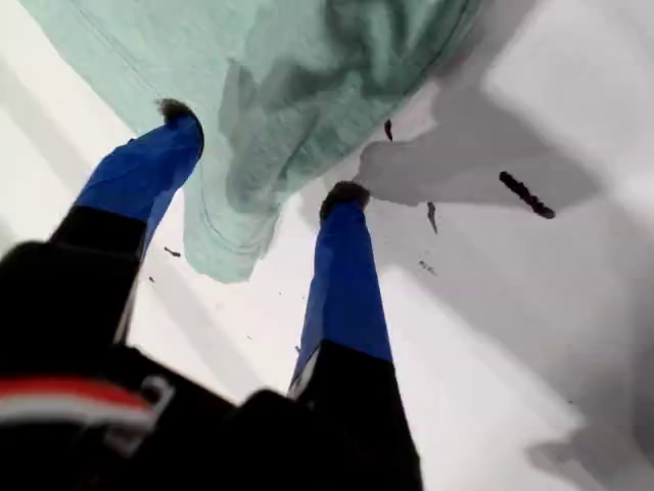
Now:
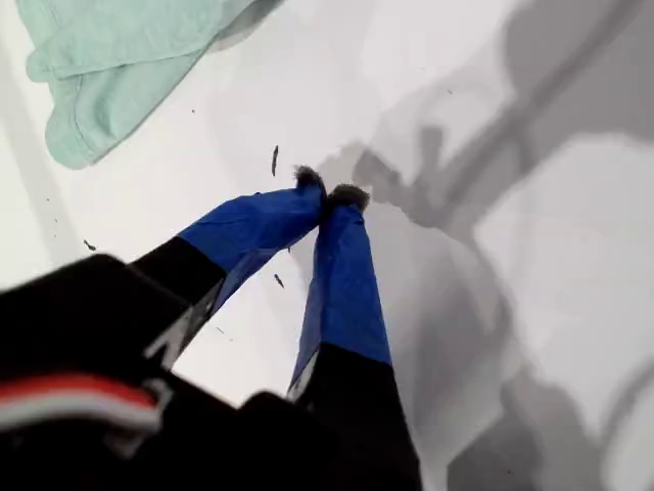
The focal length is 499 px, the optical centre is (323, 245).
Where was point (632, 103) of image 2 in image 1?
out of view
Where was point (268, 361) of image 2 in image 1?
[451, 395]
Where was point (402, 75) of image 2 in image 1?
out of view
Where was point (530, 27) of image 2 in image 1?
out of view
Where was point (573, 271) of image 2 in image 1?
out of view
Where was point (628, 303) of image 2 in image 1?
out of view
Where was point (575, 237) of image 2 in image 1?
out of view
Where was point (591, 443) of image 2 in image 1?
out of view
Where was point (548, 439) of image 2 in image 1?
out of view
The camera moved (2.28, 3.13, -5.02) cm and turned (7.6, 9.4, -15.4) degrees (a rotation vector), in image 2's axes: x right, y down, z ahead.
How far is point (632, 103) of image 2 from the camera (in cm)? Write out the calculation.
Same point in image 1: out of view, so can't triangulate
Depth ≈ 13.4 cm
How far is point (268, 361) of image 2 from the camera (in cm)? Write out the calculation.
Same point in image 1: (451, 395)
Lens distortion: small
Corrected for the turn = (451, 395) rotated by (-7.6, -9.4, 15.4) degrees = (318, 485)
Shift in y = 485 - 361 = 124 px
Pixels from centre = 485 - 245 = 240 px
Depth = (focal length · move down - pixels from centre · move ahead) / shift = (499 · 3.13 - 240 · (-5.02)) / 124 = (1561.87 - (-1204.8)) / 124 = 2766.67 / 124 = 22.3 cm
